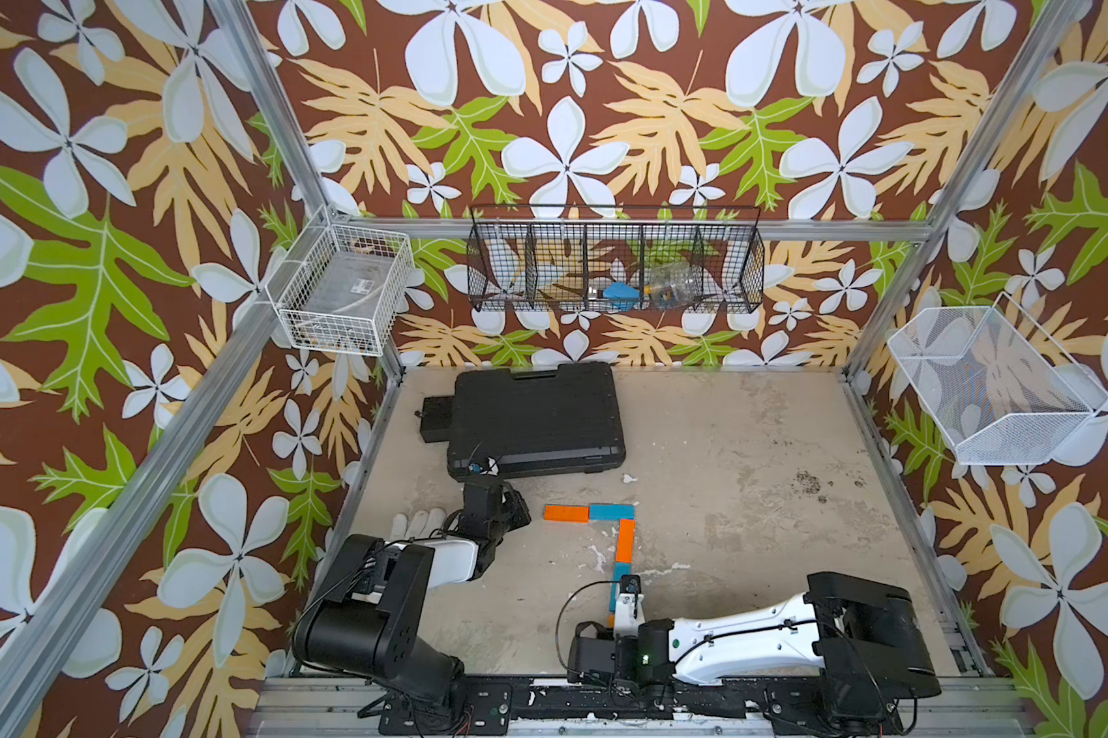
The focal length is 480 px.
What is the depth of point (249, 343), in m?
0.701
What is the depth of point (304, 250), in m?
0.858
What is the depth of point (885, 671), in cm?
42.6
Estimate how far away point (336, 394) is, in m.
1.006
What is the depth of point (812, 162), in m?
0.866
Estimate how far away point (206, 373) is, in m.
0.654
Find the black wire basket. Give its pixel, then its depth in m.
(558, 258), 0.983 m
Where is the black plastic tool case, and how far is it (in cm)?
(496, 425), 102.3 cm
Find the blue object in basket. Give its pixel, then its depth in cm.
(623, 296), 94.6 cm
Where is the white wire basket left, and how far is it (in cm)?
(336, 289), 86.5 cm
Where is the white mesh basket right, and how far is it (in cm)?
(998, 393), 80.9 cm
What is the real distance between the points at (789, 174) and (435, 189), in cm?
66.4
